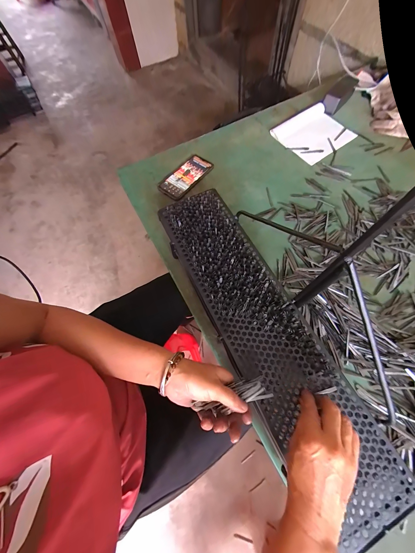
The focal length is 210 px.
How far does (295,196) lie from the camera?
0.56 m

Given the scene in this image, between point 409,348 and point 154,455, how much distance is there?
49.8cm

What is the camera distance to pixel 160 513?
771 millimetres

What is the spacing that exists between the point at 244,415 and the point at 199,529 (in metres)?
0.90

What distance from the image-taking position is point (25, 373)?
0.20 metres

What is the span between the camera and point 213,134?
67.3 cm

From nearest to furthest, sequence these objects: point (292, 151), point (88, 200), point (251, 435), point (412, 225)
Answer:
point (412, 225)
point (292, 151)
point (251, 435)
point (88, 200)

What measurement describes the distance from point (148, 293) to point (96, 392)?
0.35 meters

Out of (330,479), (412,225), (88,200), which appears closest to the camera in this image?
(330,479)

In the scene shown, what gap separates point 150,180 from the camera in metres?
0.60

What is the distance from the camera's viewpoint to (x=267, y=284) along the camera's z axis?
0.38m

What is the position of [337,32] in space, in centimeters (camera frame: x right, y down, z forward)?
(56.5, -106.1, 91.8)

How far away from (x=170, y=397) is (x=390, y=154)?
83.3 cm

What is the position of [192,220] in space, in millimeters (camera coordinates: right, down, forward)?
(-31, -118, 444)

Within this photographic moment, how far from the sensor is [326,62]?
97.0 centimetres

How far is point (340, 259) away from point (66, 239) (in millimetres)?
1404

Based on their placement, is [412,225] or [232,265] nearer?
[232,265]

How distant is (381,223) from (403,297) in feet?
1.28

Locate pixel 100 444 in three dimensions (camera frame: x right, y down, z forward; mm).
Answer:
(-117, 183, 231)

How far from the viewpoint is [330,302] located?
1.416ft

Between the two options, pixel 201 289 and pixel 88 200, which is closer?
pixel 201 289

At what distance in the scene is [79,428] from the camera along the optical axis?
0.22 m

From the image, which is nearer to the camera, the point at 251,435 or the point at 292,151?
the point at 292,151
